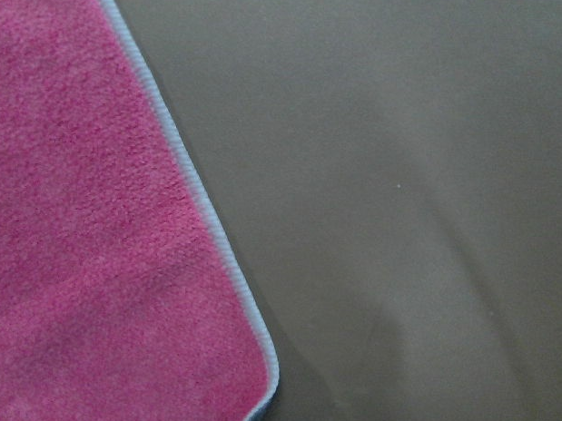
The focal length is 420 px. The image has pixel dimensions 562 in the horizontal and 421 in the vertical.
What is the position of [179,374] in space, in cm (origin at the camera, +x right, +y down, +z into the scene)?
(-4.4, 7.1, 18.3)

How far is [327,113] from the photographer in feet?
0.587

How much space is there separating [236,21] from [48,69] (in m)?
0.084

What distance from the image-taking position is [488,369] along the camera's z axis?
0.595ft

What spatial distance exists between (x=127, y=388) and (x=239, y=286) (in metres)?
0.067

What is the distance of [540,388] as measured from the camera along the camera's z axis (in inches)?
7.13

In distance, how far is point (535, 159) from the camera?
177 mm

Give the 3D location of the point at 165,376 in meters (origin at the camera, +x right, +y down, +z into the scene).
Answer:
(-0.050, 0.072, 0.183)

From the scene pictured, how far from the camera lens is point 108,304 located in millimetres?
183

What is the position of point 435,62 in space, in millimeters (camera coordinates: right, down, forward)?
(65, -63, 176)

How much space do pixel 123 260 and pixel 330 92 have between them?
0.376ft

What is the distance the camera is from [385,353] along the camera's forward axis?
18.2 cm

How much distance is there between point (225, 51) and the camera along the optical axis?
179 millimetres

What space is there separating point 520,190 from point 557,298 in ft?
0.163

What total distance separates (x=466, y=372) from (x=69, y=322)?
173 millimetres

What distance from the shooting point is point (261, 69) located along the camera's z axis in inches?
7.04

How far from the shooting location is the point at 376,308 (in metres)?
0.182

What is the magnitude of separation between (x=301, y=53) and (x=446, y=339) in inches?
5.43
